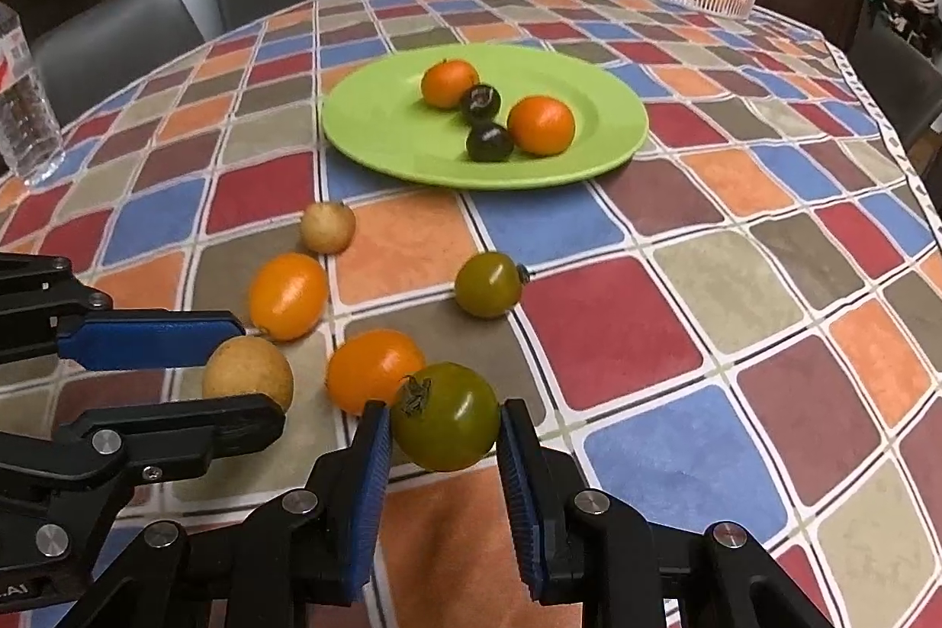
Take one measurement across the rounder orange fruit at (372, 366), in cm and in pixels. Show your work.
Physical size ≈ 3.4 cm
Endpoints: (336, 403), (405, 334)
Size in pixels = √((405 − 336)² + (403 − 334)²) = 98 px
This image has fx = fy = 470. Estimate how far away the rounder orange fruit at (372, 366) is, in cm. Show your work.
Distance = focal length × physical size ÷ size in pixels = 470 × 3.4 ÷ 98 = 16.3 cm
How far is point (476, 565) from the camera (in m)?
0.13
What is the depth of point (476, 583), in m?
0.12
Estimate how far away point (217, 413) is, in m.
0.10
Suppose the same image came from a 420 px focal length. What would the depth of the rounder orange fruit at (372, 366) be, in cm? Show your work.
Distance = focal length × physical size ÷ size in pixels = 420 × 3.4 ÷ 98 = 14.6 cm
